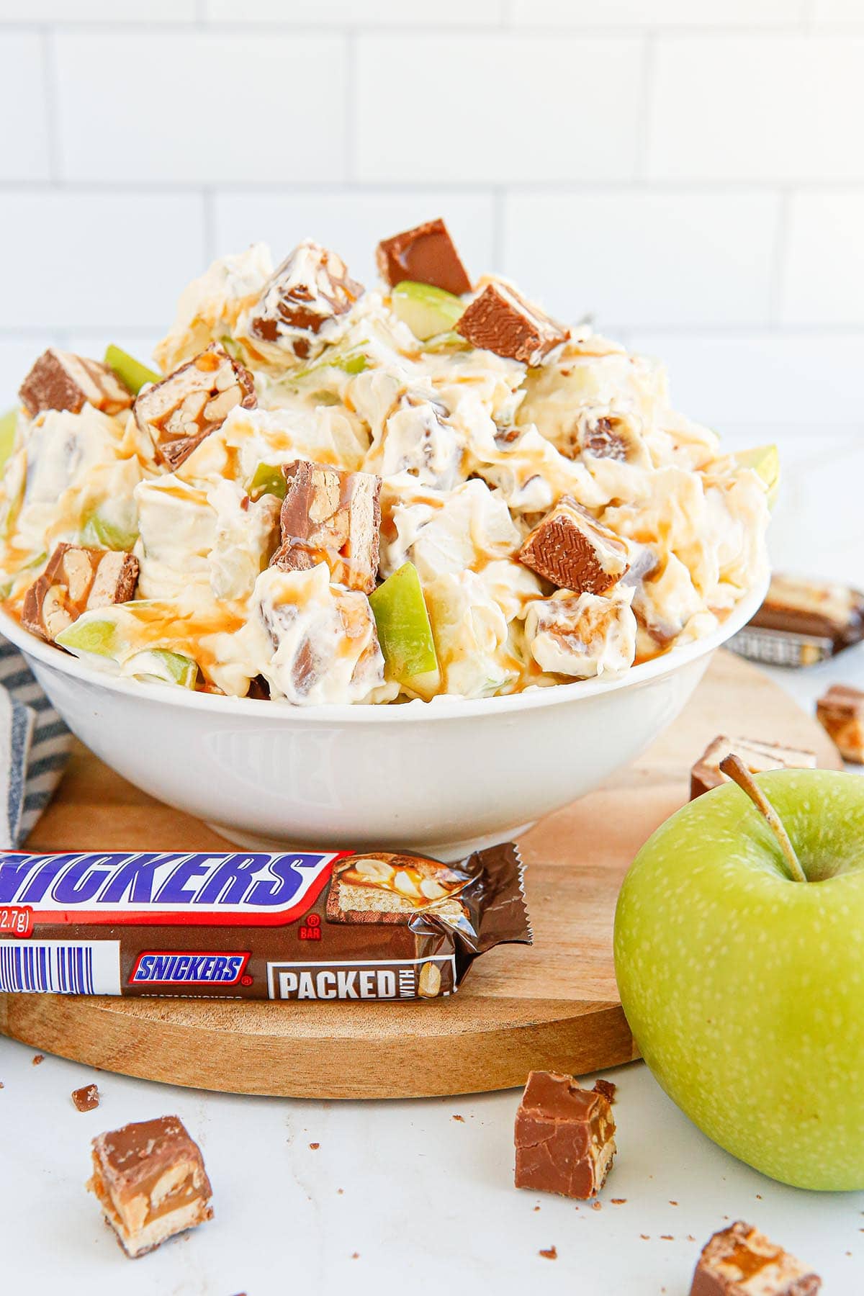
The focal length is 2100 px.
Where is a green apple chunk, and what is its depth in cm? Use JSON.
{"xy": [405, 625], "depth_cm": 39.1}
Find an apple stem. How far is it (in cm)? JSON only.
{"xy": [765, 810], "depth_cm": 36.8}
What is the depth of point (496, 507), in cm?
41.2
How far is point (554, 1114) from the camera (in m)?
0.36
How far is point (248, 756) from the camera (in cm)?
40.1
